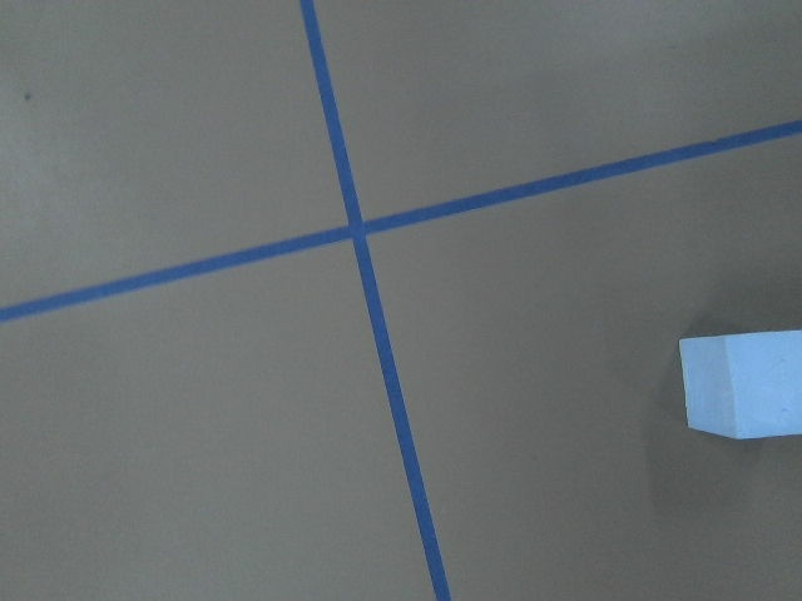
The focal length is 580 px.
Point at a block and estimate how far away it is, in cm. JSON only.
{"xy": [742, 378], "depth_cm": 34.7}
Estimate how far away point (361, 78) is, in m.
0.429
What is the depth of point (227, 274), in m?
0.417
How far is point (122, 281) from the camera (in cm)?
41.7
